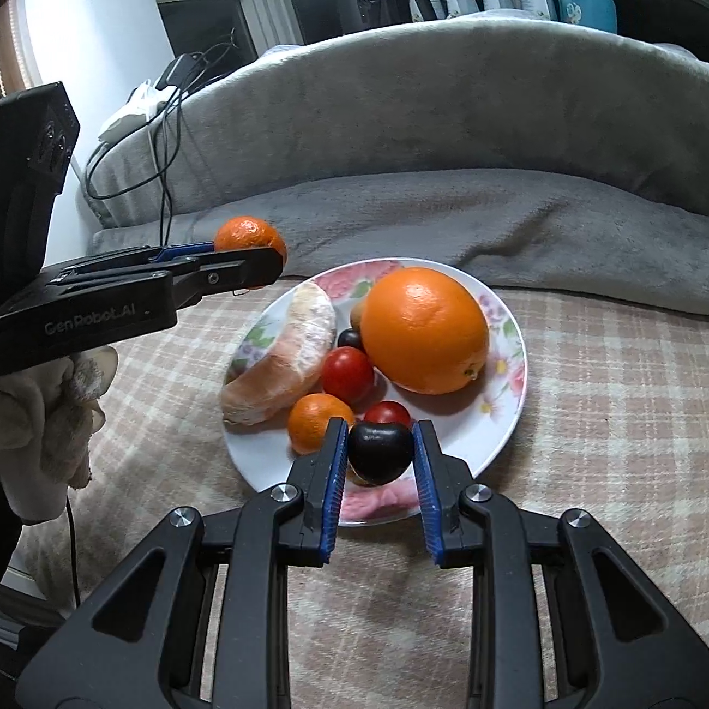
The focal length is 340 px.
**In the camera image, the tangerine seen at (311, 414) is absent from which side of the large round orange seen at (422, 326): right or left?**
right

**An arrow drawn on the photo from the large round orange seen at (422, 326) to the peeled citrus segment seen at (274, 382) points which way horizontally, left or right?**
left

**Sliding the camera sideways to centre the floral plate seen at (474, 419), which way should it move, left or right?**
right

